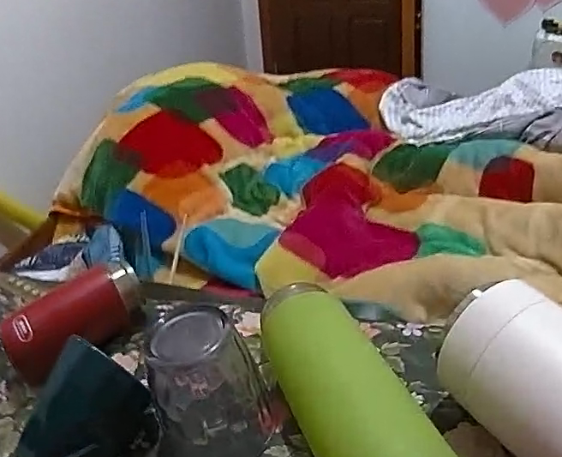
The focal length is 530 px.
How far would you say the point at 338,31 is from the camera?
2680 mm

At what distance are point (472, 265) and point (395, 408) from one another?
35.5cm

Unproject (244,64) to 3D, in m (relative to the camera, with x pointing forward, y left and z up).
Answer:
(2.921, 0.228, 0.934)

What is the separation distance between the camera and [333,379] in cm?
27.0

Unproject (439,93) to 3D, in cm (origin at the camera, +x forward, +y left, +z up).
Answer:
(102.3, -30.6, 28.5)

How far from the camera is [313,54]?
2.795m

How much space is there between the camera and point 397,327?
1.242ft

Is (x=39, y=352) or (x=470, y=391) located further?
(x=39, y=352)

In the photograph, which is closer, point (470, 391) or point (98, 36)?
point (470, 391)

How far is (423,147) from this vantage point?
838mm

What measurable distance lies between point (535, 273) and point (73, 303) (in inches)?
19.39

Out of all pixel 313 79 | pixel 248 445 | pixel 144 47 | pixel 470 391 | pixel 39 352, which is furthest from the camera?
pixel 144 47

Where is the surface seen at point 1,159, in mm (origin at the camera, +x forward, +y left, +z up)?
(1446, 849, 246)

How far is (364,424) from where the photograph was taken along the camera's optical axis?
0.783 feet

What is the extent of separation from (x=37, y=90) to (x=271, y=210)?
117.0 centimetres

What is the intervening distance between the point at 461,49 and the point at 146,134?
1539 mm

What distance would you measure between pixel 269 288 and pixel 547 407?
405mm

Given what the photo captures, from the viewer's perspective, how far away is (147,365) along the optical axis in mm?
278

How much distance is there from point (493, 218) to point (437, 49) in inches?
61.54

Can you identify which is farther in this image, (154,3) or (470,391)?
(154,3)

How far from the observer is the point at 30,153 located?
5.122 ft

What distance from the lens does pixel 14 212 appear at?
4.711 ft

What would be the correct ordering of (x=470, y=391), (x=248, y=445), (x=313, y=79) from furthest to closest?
(x=313, y=79) > (x=248, y=445) > (x=470, y=391)
